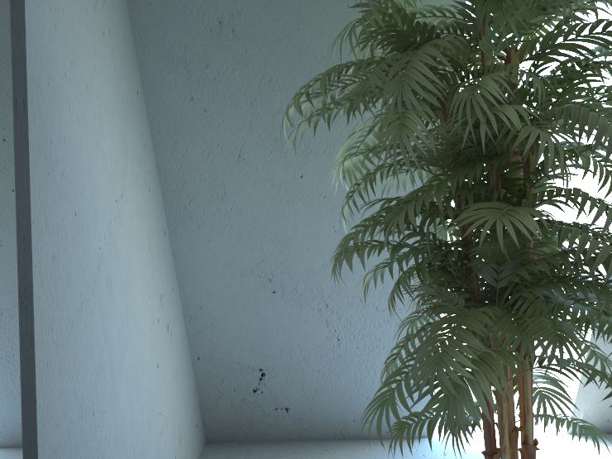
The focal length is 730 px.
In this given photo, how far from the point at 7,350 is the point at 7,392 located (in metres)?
0.08

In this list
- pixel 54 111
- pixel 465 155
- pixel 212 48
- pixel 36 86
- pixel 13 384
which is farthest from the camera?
pixel 212 48

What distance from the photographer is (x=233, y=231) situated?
9.69 ft

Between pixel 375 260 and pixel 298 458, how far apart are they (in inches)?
40.7

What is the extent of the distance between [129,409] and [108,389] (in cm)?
24

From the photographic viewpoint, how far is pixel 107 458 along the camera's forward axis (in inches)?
77.9

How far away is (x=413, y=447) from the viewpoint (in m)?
3.52

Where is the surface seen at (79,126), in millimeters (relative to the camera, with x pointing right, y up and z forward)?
(-580, 265, 1845)

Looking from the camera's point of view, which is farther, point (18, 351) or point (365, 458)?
point (365, 458)

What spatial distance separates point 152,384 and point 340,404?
1.25m

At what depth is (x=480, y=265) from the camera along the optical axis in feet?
5.78

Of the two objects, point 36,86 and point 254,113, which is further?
point 254,113

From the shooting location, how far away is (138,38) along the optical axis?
2474 mm

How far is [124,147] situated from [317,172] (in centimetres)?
80

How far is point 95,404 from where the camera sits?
1887 millimetres

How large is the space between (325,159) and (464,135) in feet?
4.02

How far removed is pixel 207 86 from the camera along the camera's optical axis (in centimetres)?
258

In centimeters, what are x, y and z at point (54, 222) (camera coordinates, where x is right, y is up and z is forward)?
(-57, 2, 163)

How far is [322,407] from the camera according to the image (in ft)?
11.7

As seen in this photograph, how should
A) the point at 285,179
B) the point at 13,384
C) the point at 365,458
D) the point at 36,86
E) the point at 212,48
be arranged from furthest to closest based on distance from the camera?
the point at 365,458, the point at 285,179, the point at 212,48, the point at 36,86, the point at 13,384

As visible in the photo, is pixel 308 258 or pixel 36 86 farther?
pixel 308 258

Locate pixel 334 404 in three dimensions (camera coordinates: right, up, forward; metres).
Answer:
(0.14, -0.84, 3.55)

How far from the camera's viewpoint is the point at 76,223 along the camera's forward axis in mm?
1789
